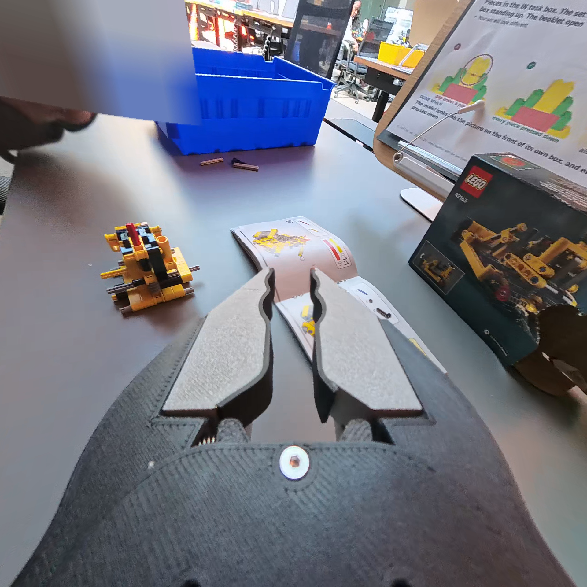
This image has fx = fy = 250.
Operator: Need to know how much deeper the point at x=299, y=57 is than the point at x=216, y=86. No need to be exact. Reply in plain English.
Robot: Depth difference is 43in.
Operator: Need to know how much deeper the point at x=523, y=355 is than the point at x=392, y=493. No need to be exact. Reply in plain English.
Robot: Depth difference is 6in.
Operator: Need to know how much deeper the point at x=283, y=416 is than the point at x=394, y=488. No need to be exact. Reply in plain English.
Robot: Depth difference is 5in.
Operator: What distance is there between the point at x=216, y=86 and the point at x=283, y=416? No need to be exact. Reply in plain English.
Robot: About 17in.
